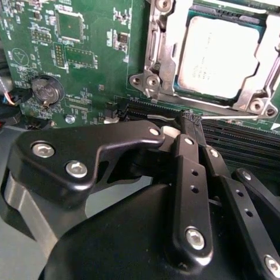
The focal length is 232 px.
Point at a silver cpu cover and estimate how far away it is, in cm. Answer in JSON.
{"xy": [158, 55], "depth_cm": 14.0}
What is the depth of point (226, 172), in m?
0.108
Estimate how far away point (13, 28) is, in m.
0.150
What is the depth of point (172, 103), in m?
0.164
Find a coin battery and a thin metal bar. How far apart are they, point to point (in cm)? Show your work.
Coin battery: at (45, 89), depth ≈ 16.8 cm
Thin metal bar: at (233, 117), depth ≈ 16.1 cm
Difference in the image plane ≈ 13.7 cm
Depth difference = 16.8 - 16.1 = 0.7 cm
Distance = √(difference in the image plane² + depth difference²) = √(13.7² + 0.7²) = 13.7 cm
